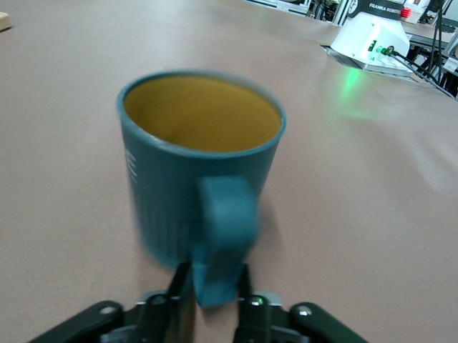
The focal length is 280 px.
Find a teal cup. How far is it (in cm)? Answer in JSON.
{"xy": [202, 131], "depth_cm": 17.7}
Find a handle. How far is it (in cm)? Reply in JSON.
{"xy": [226, 239], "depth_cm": 10.3}
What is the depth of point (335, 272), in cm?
19.0
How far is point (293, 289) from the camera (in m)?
0.173
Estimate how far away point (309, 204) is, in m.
0.241
